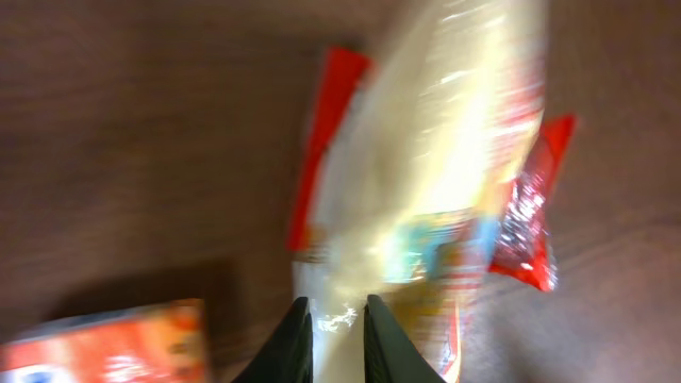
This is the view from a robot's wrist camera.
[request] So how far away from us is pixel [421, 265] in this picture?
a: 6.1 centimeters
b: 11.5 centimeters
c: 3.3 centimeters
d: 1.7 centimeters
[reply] b
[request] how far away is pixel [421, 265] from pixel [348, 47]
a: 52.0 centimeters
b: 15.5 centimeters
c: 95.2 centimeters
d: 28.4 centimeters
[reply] b
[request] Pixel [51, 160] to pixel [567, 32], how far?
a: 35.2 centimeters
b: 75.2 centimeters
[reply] a
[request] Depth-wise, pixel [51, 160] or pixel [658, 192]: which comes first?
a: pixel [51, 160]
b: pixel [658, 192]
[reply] a
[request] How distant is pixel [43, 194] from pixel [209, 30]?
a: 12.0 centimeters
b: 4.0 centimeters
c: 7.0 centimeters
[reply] a
